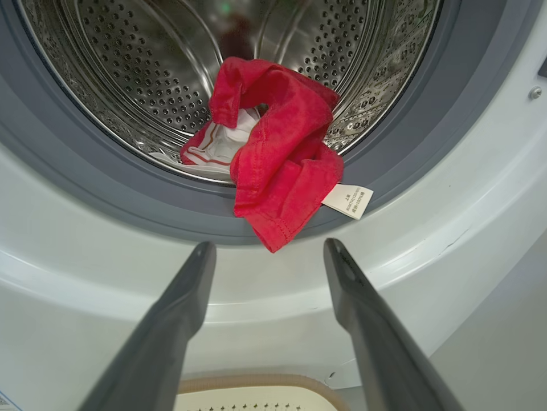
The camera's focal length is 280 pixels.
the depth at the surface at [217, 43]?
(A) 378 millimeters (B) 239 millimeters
A
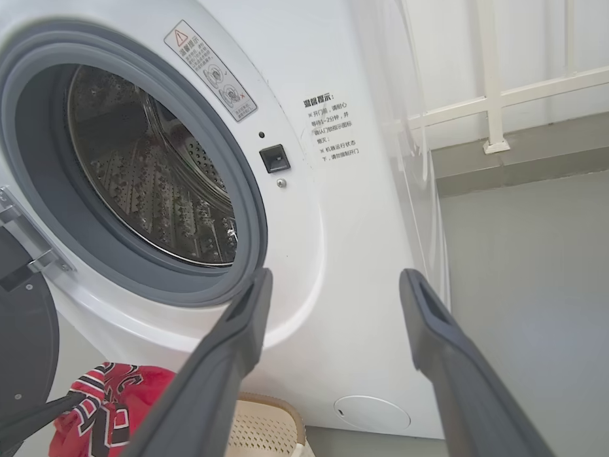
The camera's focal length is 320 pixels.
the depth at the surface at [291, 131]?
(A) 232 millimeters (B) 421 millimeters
A
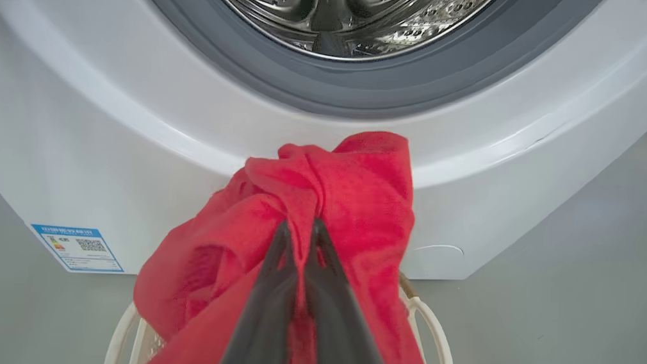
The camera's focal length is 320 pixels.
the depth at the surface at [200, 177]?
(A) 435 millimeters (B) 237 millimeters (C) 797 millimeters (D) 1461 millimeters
B
